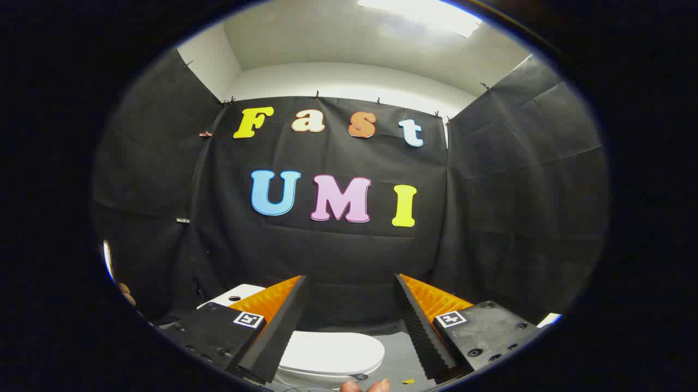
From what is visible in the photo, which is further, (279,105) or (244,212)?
(279,105)

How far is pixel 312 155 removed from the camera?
1.108 m

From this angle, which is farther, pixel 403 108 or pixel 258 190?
pixel 403 108

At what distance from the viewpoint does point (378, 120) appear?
1.229 meters

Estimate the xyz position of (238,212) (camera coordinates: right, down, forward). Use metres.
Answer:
(-0.736, 0.063, 0.959)

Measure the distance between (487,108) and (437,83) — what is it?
4.941 ft

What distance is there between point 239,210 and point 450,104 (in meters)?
2.492

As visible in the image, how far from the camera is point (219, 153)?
3.292 feet

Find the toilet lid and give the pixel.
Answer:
(333, 351)

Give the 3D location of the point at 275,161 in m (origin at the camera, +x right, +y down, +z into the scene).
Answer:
(-0.515, -0.312, 1.063)

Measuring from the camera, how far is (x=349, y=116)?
120.0 centimetres

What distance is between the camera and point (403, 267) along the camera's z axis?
1.065 m

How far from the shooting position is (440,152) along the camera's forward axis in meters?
1.244

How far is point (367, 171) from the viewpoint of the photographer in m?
1.138

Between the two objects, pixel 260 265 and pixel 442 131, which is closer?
pixel 260 265

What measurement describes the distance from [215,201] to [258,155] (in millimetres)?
474

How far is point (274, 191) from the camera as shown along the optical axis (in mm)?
1025

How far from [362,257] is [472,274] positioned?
0.687 meters
